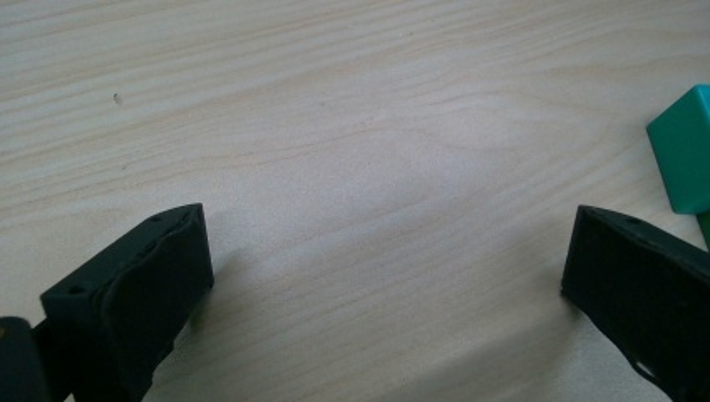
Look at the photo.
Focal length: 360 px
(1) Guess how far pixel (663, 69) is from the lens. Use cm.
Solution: Roughly 12.9 cm from the viewpoint.
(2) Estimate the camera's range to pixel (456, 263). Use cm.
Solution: Somewhere near 9.8 cm.
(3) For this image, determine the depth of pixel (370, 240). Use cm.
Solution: It's about 10.1 cm away.
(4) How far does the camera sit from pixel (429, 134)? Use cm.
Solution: I'd say 11.7 cm.
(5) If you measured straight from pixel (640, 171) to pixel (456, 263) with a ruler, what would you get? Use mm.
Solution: Best guess: 67 mm.
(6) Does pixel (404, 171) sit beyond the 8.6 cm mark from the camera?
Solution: Yes.
